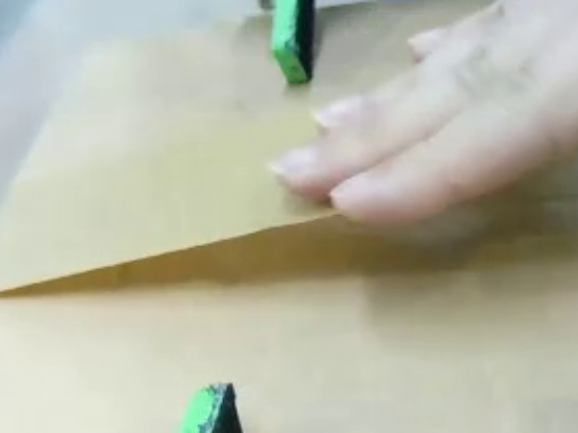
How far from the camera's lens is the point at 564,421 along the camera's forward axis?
133 millimetres

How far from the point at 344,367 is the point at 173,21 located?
43.1cm

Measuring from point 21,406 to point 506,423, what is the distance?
0.11 m

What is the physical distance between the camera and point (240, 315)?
0.602ft

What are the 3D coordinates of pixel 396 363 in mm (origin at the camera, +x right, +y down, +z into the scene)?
(21, 30, 151)

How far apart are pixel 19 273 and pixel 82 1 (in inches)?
17.70

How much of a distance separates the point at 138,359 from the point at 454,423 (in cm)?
7.2

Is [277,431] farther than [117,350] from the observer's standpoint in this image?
No

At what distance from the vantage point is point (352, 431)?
0.468 feet

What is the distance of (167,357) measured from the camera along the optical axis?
6.59 inches

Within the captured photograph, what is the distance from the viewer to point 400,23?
0.869 ft

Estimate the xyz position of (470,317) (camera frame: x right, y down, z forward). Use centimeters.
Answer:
(3.9, 2.2, 15.9)

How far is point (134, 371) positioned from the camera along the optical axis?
6.53 inches

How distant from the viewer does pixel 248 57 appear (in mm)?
270

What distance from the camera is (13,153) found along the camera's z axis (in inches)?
18.24

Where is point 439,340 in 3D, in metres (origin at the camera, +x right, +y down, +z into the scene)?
(0.031, 0.026, 0.153)

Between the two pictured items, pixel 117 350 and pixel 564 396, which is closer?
pixel 564 396

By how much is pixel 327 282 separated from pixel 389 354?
0.143ft

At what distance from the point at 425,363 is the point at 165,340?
0.06m

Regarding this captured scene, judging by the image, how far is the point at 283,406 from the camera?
0.15 m
